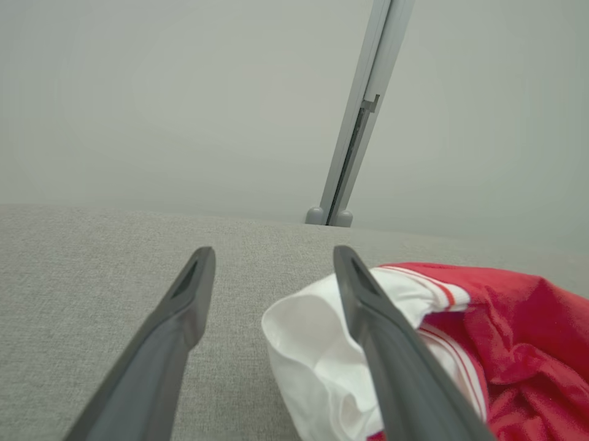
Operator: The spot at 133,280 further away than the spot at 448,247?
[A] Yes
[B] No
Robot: B
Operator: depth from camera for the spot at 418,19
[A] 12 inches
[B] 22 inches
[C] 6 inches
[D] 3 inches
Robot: B
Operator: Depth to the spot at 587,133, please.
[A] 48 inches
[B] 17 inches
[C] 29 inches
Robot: C
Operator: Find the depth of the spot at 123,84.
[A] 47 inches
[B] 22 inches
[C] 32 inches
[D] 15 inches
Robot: B
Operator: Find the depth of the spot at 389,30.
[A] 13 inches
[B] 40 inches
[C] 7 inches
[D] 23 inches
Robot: D
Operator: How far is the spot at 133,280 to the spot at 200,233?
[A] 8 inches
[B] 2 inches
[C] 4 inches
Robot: C
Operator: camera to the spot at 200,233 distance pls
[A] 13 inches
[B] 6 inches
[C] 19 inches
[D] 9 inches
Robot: A
